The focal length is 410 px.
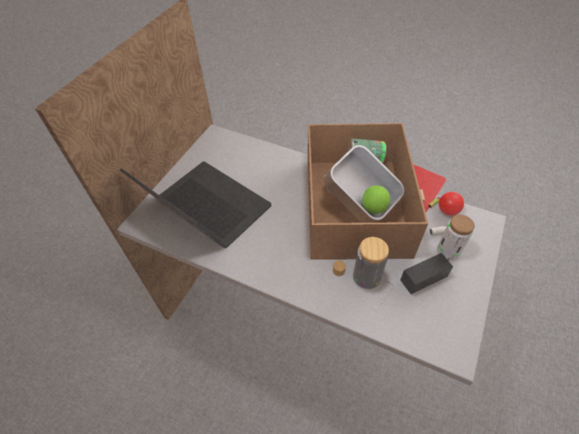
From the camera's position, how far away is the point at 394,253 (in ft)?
3.86

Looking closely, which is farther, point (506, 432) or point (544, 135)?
point (544, 135)

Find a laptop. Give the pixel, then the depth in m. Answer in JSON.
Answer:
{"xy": [212, 202], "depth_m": 1.328}

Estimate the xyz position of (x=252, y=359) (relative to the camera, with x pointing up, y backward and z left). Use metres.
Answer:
(-0.584, -1.687, 0.149)

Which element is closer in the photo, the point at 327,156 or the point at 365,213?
the point at 365,213

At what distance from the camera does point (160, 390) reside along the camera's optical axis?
162.1cm

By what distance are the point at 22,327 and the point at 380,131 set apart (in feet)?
5.60

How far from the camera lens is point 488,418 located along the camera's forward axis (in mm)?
1535

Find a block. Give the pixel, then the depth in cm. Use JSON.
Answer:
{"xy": [425, 273], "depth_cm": 110.5}

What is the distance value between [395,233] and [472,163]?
1.50m

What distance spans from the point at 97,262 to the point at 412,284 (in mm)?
1539

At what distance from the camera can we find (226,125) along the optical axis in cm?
259.6

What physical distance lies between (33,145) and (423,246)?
2410 mm

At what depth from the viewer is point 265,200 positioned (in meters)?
1.33

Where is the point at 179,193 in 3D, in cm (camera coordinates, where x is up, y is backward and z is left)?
(7.7, -135.6, 36.0)

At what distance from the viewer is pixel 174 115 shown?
4.467ft

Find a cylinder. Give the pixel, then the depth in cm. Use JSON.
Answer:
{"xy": [339, 267], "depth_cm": 115.0}

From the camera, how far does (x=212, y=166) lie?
4.691 ft

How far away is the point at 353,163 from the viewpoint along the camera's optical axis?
122.9cm

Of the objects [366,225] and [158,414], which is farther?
[158,414]

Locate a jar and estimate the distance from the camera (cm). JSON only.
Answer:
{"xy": [456, 236], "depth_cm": 110.4}
